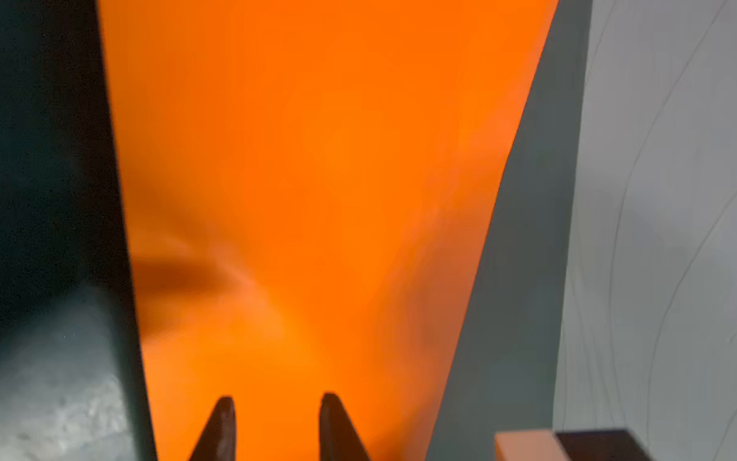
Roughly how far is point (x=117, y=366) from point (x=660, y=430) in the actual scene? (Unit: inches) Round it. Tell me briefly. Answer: Straight-line distance, point (x=117, y=366) to point (x=660, y=430): 26 inches.
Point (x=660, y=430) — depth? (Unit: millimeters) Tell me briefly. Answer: The camera sees point (x=660, y=430) at a depth of 597 millimeters.
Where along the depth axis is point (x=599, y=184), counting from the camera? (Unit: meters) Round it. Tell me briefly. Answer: Point (x=599, y=184) sits 0.58 meters from the camera.
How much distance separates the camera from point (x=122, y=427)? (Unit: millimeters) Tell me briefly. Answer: The depth of point (x=122, y=427) is 114 millimeters.
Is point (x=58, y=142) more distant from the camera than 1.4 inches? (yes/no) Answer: yes
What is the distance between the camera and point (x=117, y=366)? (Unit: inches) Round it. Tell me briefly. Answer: Point (x=117, y=366) is at a depth of 4 inches.
